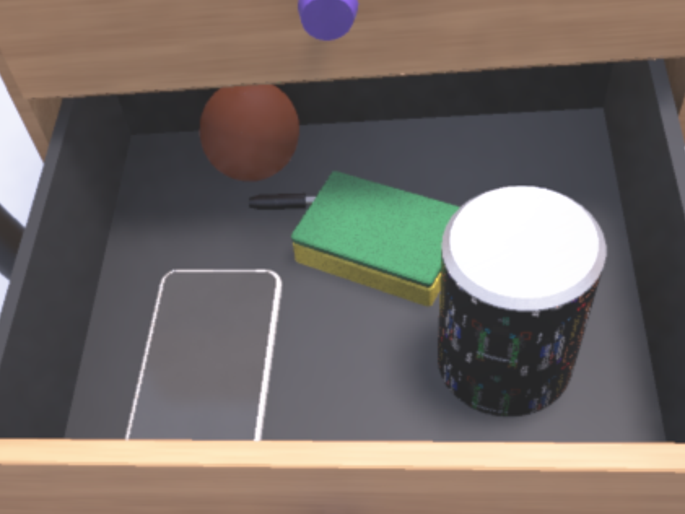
* **less depth (the phone at (x=207, y=357) vs the surface at (x=290, y=490)):** The surface at (x=290, y=490).
* **the ball at (x=249, y=130) z distance from camera:** 56cm.
* **lens-to-surface at (x=205, y=194) distance:** 61cm.
* **lens-to-surface at (x=49, y=39) distance:** 45cm.
* **the ball at (x=249, y=130) to the phone at (x=207, y=357) straight line:** 15cm.
* **distance from camera to the can at (x=516, y=298):** 40cm.
